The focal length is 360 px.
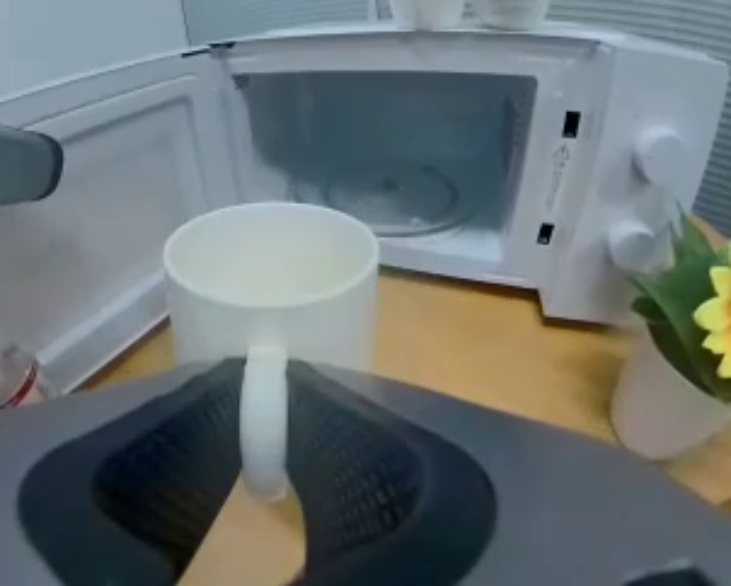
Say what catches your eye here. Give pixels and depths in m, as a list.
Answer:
- handle (262, 408): 0.107 m

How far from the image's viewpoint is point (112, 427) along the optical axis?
68 millimetres

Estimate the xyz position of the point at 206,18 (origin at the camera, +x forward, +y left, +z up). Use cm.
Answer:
(118.3, 66.3, 118.3)

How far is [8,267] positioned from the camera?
186 mm

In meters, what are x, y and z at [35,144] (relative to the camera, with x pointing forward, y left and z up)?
(0.083, 0.109, 0.043)

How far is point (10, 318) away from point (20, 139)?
0.677 feet

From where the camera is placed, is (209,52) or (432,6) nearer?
(432,6)

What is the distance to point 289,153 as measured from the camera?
48.0 centimetres

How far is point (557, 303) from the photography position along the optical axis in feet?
1.143

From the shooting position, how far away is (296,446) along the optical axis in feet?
0.364

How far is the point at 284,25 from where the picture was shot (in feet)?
3.387

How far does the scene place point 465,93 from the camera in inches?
19.05

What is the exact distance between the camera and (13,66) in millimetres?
834

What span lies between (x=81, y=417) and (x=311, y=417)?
5.7 centimetres

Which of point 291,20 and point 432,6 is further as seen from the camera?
point 291,20

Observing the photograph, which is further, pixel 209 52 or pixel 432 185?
pixel 432 185

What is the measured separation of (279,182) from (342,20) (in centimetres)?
83.1

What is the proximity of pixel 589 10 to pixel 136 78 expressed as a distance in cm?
93.2
